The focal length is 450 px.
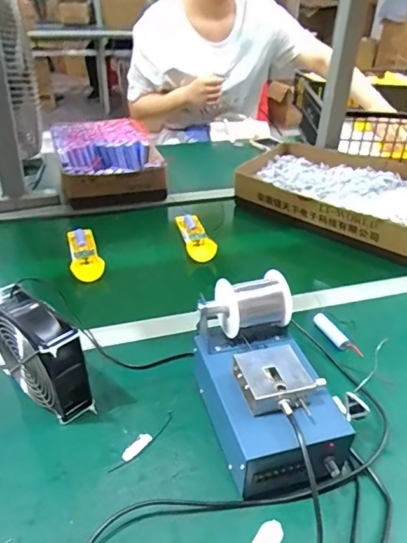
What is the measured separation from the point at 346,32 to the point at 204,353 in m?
0.749

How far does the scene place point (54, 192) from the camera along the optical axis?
0.965 metres

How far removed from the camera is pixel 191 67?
1.304 m

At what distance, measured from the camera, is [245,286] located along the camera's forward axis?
503mm

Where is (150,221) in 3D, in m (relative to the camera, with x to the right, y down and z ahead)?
(-0.114, -0.104, 1.012)

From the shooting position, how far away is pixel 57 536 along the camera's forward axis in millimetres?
388

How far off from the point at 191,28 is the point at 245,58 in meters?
0.184

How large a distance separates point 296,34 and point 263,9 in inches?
4.44

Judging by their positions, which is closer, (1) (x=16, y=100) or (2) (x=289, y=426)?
(2) (x=289, y=426)

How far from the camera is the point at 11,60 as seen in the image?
2.769 feet

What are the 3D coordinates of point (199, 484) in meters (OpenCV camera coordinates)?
(-0.004, 0.216, 0.433)

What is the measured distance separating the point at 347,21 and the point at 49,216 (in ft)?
2.270

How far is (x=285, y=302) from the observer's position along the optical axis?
50.9 centimetres

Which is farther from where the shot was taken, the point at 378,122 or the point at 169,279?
the point at 378,122

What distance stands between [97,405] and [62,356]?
8.8 centimetres

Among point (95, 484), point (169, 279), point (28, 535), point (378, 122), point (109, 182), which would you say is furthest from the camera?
point (378, 122)

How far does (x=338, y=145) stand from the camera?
1128 mm

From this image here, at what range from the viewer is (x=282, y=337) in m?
0.520

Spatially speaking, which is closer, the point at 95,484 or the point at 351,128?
the point at 95,484

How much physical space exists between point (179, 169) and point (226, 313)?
930 millimetres

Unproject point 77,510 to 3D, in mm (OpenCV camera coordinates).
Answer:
(-120, 228, 410)

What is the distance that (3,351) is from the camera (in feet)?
1.676

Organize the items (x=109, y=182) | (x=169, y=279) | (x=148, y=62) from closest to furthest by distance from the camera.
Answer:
(x=169, y=279), (x=109, y=182), (x=148, y=62)
